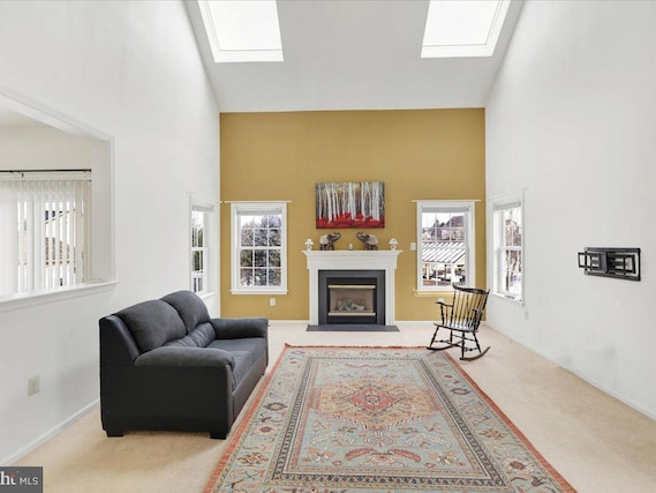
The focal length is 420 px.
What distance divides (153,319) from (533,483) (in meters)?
2.74

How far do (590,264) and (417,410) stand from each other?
2.18 meters

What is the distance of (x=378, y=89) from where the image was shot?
21.6 ft

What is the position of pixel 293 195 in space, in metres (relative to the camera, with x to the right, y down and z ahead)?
(-0.57, -0.84, 6.95)

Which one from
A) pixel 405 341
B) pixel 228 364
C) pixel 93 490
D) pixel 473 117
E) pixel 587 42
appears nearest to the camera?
pixel 93 490

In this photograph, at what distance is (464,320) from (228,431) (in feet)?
13.3

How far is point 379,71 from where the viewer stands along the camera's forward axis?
20.7ft

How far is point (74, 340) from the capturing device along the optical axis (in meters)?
3.19

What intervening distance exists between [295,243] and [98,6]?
418 centimetres

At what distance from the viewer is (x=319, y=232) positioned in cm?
694

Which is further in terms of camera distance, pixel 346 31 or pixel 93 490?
pixel 346 31

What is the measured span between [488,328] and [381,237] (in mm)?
2186

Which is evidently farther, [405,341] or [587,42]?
[405,341]

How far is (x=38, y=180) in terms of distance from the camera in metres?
4.46

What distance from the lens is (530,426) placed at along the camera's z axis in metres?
3.06

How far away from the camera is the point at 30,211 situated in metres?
4.49

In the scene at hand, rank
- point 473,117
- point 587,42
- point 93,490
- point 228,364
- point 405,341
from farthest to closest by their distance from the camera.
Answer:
point 473,117 > point 405,341 > point 587,42 > point 228,364 > point 93,490

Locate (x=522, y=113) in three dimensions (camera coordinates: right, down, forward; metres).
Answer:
(2.52, -1.71, 5.42)

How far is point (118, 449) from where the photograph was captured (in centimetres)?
276

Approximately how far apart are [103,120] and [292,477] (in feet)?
10.2

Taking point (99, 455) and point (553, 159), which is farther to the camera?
point (553, 159)

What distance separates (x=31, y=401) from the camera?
2.78m

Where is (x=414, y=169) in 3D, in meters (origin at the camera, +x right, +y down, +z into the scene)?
(1.41, -1.26, 6.86)
